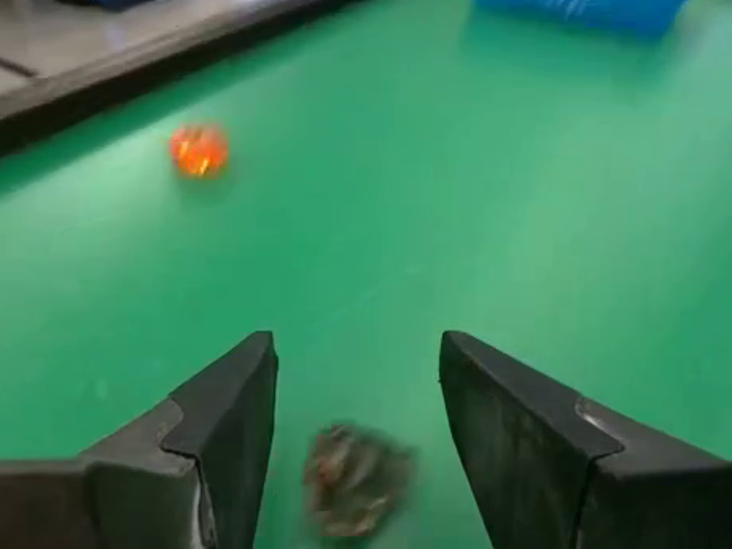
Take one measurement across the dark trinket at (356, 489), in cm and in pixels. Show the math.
True span: about 2.3 cm
Edges: (304, 472), (400, 504)
Apparent span = sqrt((400 - 304)^2 + (504 - 472)^2) = 101 px
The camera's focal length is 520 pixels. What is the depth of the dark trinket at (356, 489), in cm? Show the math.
Distance from the camera = focal length * true span / apparent span = 520 * 2.3 / 101 = 11.8 cm
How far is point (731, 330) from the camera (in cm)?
16.2
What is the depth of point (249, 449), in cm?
8.1
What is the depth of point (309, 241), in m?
0.20
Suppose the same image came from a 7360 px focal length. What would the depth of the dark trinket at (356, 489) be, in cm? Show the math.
Distance from the camera = focal length * true span / apparent span = 7360 * 2.3 / 101 = 167.6 cm
